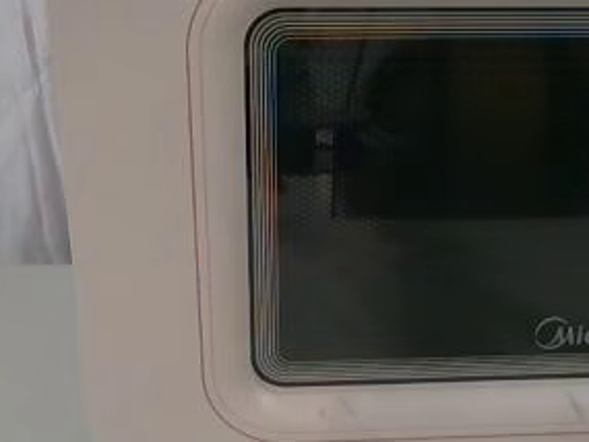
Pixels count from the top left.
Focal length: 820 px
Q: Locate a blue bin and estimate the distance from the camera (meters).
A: I can't see the blue bin here.
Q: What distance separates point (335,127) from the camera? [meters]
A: I'd estimate 0.243 m.
